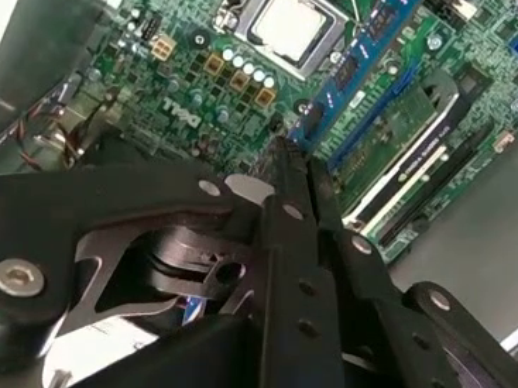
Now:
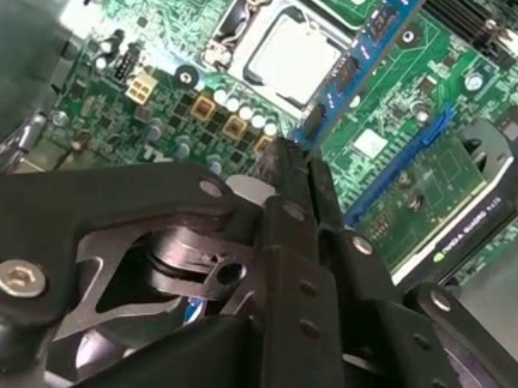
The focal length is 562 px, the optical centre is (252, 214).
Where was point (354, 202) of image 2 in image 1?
[339, 146]
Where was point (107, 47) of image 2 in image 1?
[136, 13]
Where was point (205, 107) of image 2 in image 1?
[215, 64]
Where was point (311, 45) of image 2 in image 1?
[302, 12]
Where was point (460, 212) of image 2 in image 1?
[418, 138]
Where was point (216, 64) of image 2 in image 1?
[225, 27]
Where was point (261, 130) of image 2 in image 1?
[261, 83]
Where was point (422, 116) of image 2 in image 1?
[393, 70]
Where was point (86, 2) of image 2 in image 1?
out of view
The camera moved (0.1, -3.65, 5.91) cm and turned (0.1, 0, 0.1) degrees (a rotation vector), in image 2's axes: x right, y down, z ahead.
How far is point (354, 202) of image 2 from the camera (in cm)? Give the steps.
Same point in image 1: (339, 146)
Lens distortion: small
With the camera's turn undone = (339, 146) rotated by (-0.1, 0, -0.1) degrees = (339, 147)
Shift in y = 147 - 202 = -55 px
Pixels from centre = 147 - 214 = -67 px
Depth = (focal length * move down - pixels from centre * move ahead) / shift = (562 * (-3.65) - (-67) * 5.91) / (-55) = (-2051.3 - (-395.97)) / (-55) = -1655.33 / (-55) = 30.1 cm
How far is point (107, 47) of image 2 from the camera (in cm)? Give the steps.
Same point in image 1: (136, 13)
Lens distortion: small
With the camera's turn undone = (136, 13) rotated by (-0.1, 0, -0.1) degrees = (136, 14)
Shift in y = 14 - 47 = -33 px
Pixels from centre = 14 - 214 = -200 px
Depth = (focal length * move down - pixels from centre * move ahead) / shift = (562 * (-3.65) - (-200) * 5.91) / (-33) = (-2051.3 - (-1182)) / (-33) = -869.3 / (-33) = 26.3 cm
